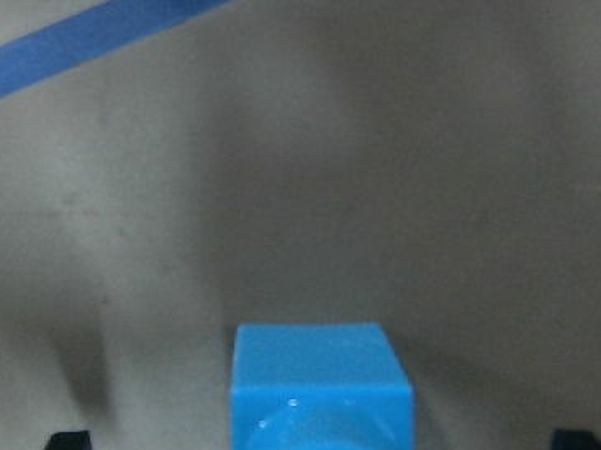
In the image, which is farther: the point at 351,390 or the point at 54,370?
the point at 54,370

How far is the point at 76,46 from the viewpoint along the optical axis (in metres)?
0.154

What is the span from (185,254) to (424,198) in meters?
0.052

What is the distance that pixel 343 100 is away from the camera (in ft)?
0.521

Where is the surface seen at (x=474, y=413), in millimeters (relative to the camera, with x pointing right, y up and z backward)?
(38, -41, -171)

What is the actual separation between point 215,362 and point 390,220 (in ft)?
0.161

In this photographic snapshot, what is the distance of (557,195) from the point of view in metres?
0.164

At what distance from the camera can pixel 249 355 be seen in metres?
0.145

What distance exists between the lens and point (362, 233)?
0.537 feet

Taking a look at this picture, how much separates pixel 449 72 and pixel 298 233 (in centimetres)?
4.6

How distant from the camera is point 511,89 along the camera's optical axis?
160mm

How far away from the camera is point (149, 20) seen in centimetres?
15.4

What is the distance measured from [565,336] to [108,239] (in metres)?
0.101

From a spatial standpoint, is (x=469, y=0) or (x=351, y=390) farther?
(x=469, y=0)

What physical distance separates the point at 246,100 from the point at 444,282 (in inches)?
2.27

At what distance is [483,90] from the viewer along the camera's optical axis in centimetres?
16.0

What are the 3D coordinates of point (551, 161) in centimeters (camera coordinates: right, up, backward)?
(5.3, 1.4, -16.3)

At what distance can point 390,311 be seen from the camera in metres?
0.167

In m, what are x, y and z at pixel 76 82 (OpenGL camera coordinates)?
(-0.047, 0.030, -0.156)
